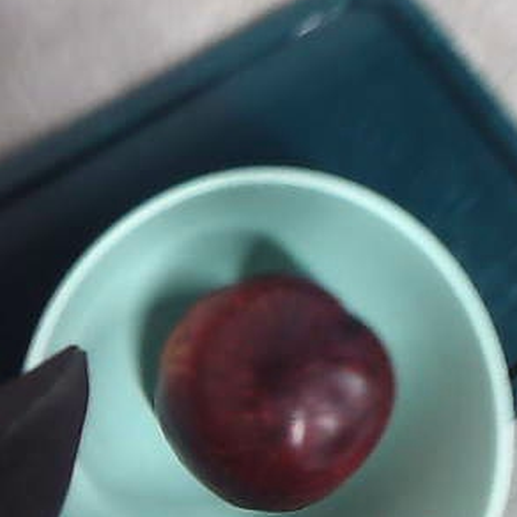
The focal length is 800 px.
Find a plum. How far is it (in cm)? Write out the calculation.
Pixel: (314, 353)
Opposite edges: (184, 314), (357, 469)
Size in pixels = sqrt((357 - 184)**2 + (469 - 314)**2) = 232 px
Actual size ~ 5.9 cm
Depth = focal length * actual size / size in pixels = 800 * 5.9 / 232 = 20.3 cm
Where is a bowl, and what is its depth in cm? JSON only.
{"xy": [438, 323], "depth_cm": 22.7}
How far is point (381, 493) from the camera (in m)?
0.233
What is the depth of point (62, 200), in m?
0.252
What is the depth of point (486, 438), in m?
0.211
